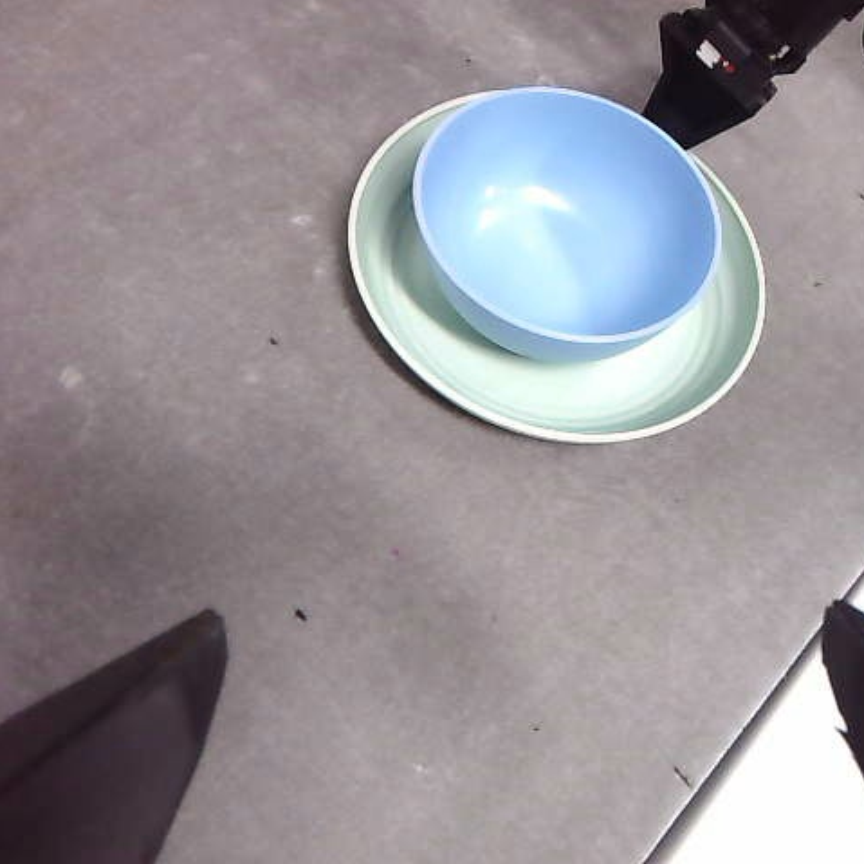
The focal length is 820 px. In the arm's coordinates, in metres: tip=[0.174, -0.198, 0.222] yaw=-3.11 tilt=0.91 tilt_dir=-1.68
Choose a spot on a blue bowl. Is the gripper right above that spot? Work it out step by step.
Blue bowl: at (569, 219)
Where the gripper would land: (433, 799)
Gap right in the image ≈ 0.054 m
Gap up in the image ≈ 0.271 m
Image right, in the arm's axes = (cos(yaw), sin(yaw)) = (cos(-3.11), sin(-3.11)) = (-1.000, -0.032)
Image up, in the arm's axes = (-sin(yaw), cos(yaw)) = (0.032, -1.000)
Move = gap right × image right + gap up × image up = 0.054 × (-1.000, -0.032) + 0.271 × (0.032, -1.000) = (-0.045, -0.273) m
Goal = tip + move = (0.174, -0.198) + (-0.045, -0.273) = (0.129, -0.471) m
Distance to move = √((-0.045)² + (-0.273)²) = 0.277 m
Lined up (within 0.02 m)? 0.277 ≥ 0.02, so no
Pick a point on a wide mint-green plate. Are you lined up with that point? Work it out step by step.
Wide mint-green plate: at (635, 394)
Where the gripper would land: (433, 799)
Gap right in the image ≈ 0.086 m
Gap up in the image ≈ 0.175 m
Image right, in the arm's axes = (cos(yaw), sin(yaw)) = (cos(-3.11), sin(-3.11)) = (-1.000, -0.032)
Image up, in the arm's axes = (-sin(yaw), cos(yaw)) = (0.032, -1.000)
Move = gap right × image right + gap up × image up = 0.086 × (-1.000, -0.032) + 0.175 × (0.032, -1.000) = (-0.080, -0.178) m
Goal = tip + move = (0.174, -0.198) + (-0.080, -0.178) = (0.094, -0.376) m
Distance to move = √((-0.080)² + (-0.178)²) = 0.195 m
Lined up (within 0.02 m)? 0.195 ≥ 0.02, so no
